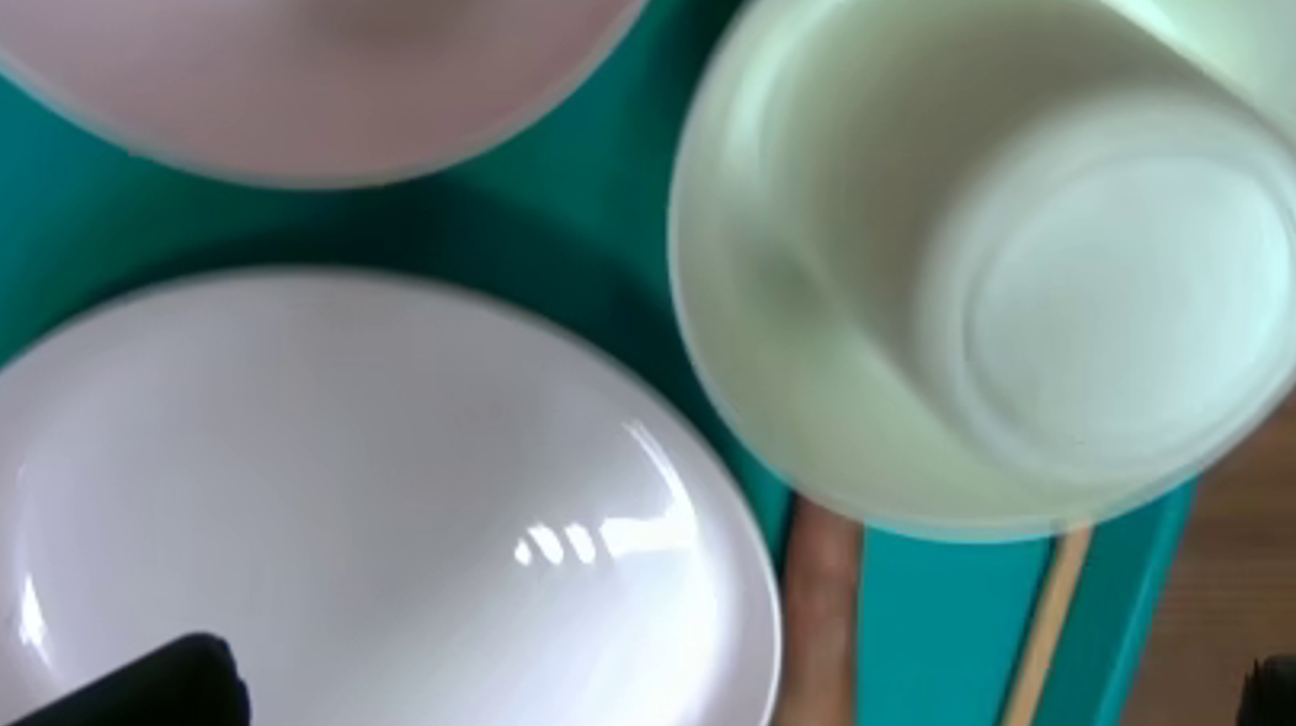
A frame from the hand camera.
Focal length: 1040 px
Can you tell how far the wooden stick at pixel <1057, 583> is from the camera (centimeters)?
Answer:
About 25.8cm.
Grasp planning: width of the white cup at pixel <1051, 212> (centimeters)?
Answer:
About 5.6cm.
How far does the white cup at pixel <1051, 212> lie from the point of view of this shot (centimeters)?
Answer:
About 12.7cm.
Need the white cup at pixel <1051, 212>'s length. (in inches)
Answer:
About 3.3in.
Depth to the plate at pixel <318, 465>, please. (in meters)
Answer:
About 0.229m.
